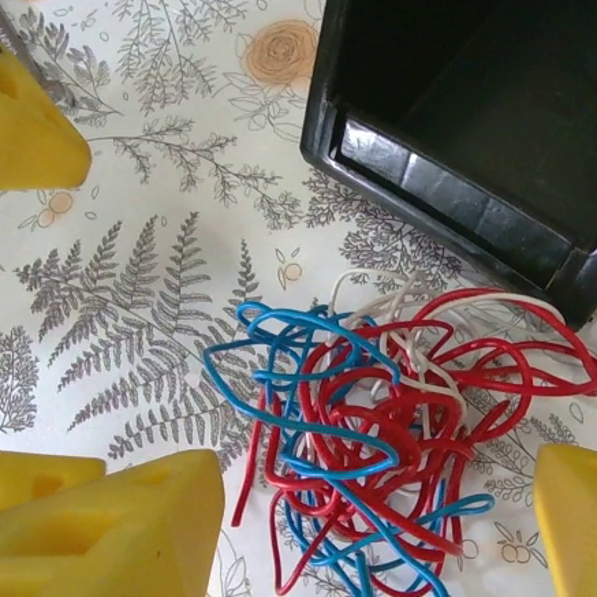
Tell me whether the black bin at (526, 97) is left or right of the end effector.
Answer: Right
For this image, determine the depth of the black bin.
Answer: 22.5 centimetres
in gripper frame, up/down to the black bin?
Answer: 4.2 centimetres up
